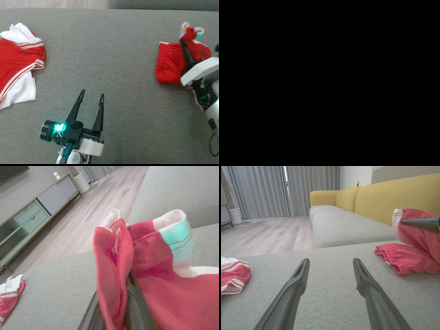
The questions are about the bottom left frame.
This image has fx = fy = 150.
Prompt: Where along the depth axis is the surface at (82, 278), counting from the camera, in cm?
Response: 30.8 cm

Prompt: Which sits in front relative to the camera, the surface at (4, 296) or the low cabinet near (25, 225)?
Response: the surface at (4, 296)

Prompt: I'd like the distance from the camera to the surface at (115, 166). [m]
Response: 3.402 m

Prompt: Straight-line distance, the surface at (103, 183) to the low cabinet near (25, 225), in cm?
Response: 173.6 cm

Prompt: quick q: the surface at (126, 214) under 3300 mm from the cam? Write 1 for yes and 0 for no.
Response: 1

